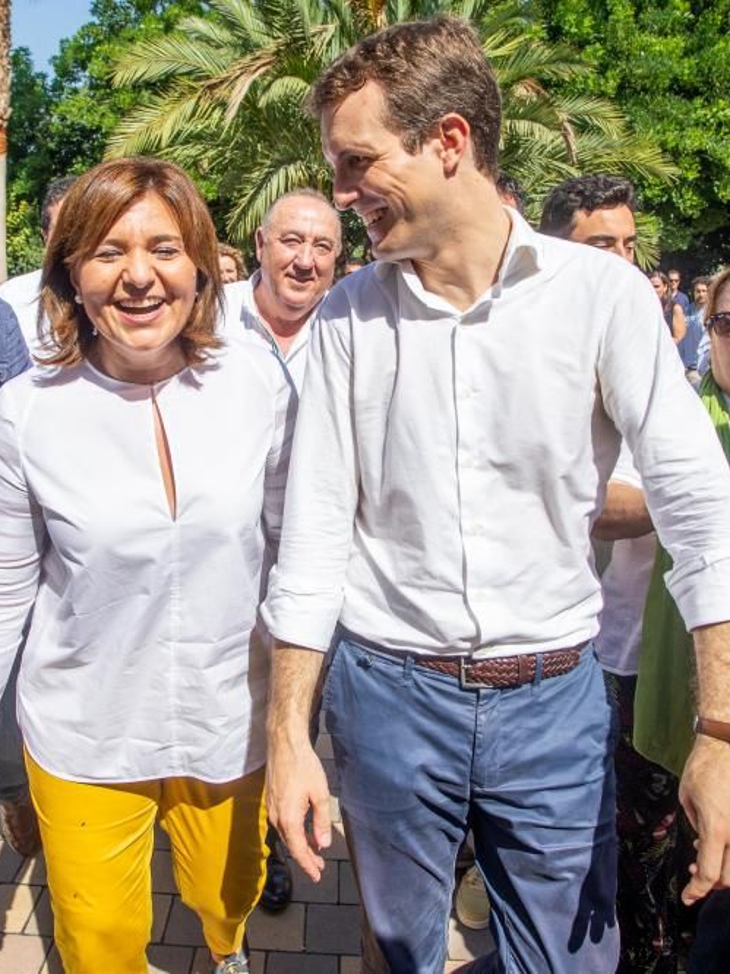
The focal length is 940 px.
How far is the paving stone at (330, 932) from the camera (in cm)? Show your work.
Edge pixels: (305, 926), (362, 926)
Physical span: about 17.6 cm
Apparent span = 362 - 305 = 57 px
Depth = focal length * physical span / apparent span = 940 * 17.6 / 57 = 290.2 cm
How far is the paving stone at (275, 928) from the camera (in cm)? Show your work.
Edge pixels: (247, 927), (305, 927)
Physical span: about 17.5 cm
Apparent span = 305 - 247 = 58 px
Depth = focal length * physical span / apparent span = 940 * 17.5 / 58 = 283.6 cm
